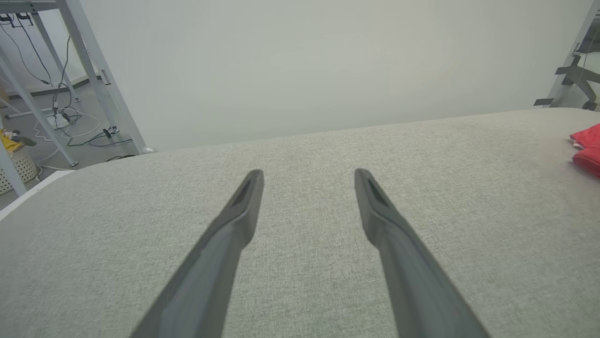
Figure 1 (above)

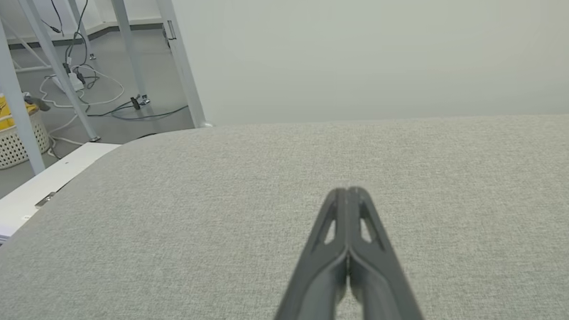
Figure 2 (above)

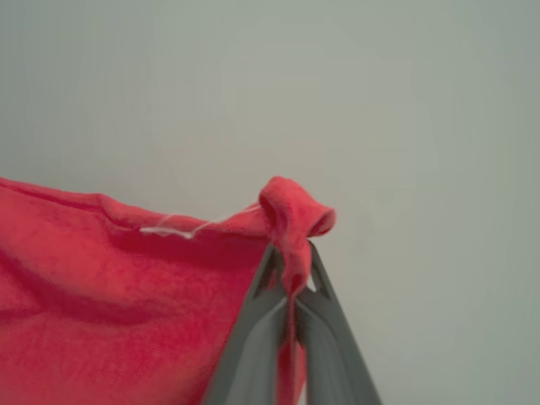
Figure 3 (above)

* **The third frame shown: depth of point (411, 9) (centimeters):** 31.8
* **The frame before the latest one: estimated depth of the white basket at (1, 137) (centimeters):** 135.1
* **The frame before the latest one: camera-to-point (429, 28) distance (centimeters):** 60.2
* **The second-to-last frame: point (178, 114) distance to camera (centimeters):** 158.4
